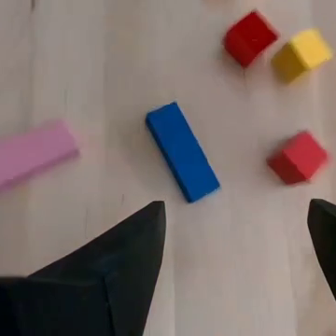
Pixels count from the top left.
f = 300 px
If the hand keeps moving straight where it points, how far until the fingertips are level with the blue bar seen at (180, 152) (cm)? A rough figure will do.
11 cm
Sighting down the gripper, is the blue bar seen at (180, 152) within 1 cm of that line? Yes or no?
No
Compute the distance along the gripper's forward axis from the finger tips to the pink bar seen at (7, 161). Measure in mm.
78 mm
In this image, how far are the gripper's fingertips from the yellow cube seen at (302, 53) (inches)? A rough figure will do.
7 in
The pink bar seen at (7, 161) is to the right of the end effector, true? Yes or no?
No
